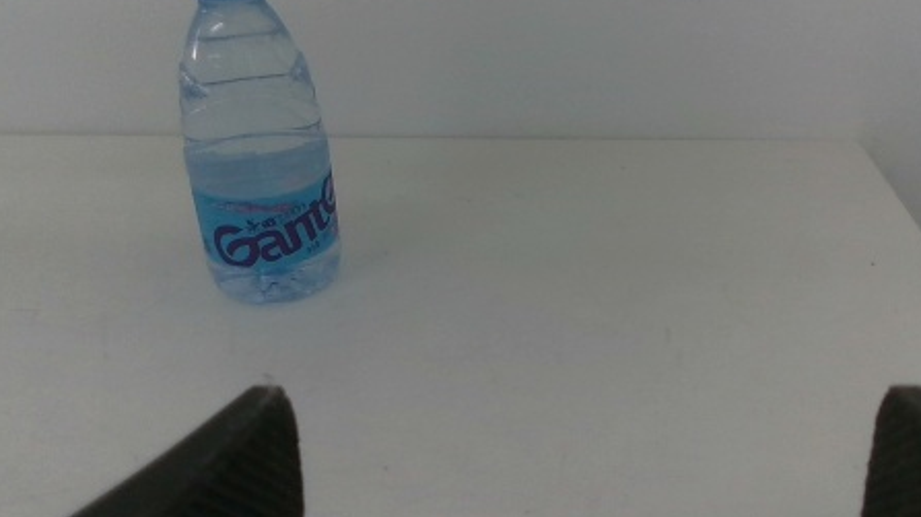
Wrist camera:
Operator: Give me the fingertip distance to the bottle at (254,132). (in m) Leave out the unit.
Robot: 0.335
